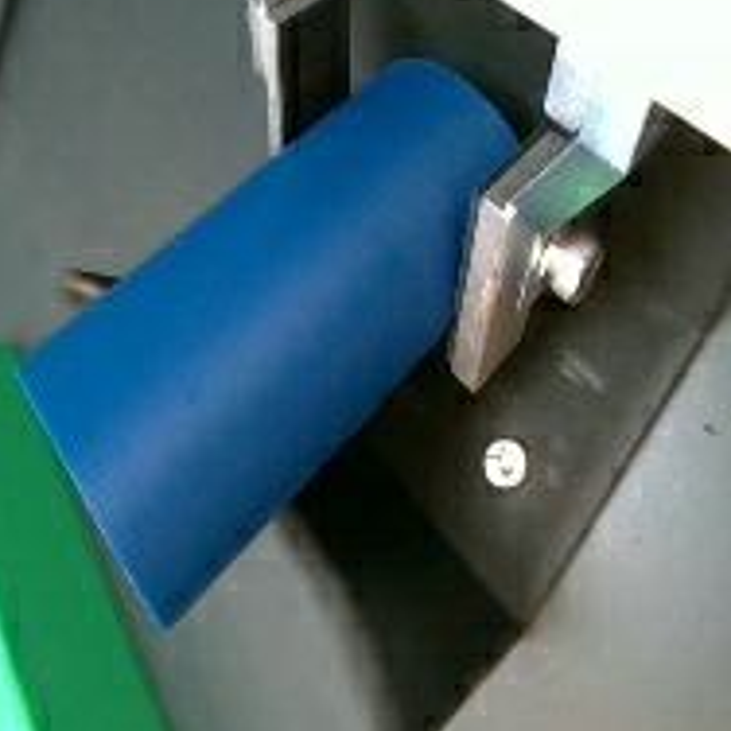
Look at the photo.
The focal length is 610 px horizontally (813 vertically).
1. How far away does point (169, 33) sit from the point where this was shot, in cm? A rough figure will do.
About 25 centimetres
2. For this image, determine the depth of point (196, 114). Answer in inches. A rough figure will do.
About 9 inches
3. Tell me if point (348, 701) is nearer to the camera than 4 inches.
No
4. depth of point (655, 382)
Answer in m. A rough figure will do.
About 0.15 metres
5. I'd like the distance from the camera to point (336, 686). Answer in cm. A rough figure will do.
About 20 centimetres
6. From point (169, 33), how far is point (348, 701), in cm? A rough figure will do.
About 21 centimetres
